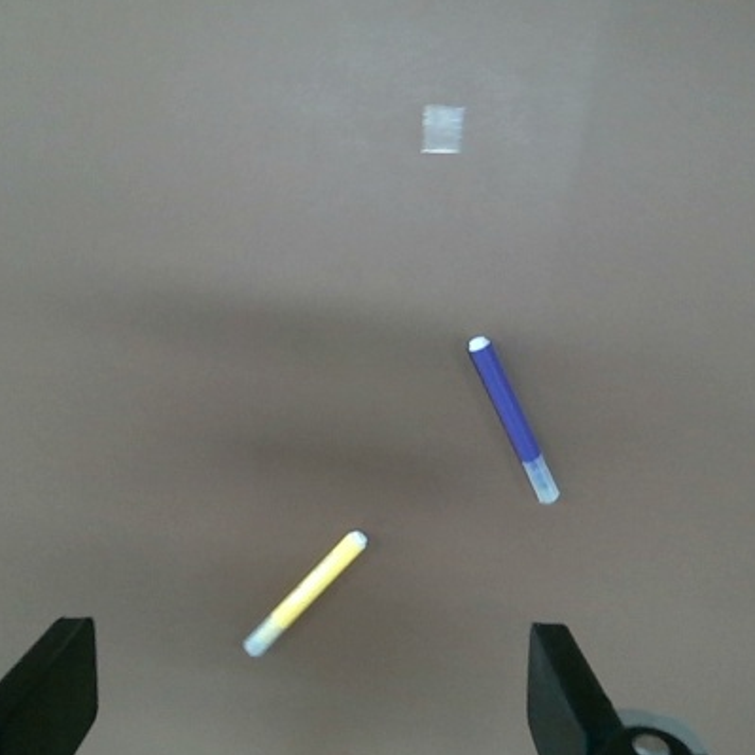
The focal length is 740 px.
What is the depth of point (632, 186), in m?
0.487
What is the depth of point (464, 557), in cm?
55.2
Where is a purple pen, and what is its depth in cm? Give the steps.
Location: (509, 419)
Endpoints: (476, 338), (551, 504)
Size in pixels = √((551 - 476)² + (504 - 338)²) = 182 px
Real size ≈ 13.7 cm
Depth = focal length · real size / size in pixels = 740 · 13.7 / 182 = 55.7 cm
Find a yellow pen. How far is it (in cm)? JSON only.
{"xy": [309, 593], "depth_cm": 55.8}
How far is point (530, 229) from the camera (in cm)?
49.6
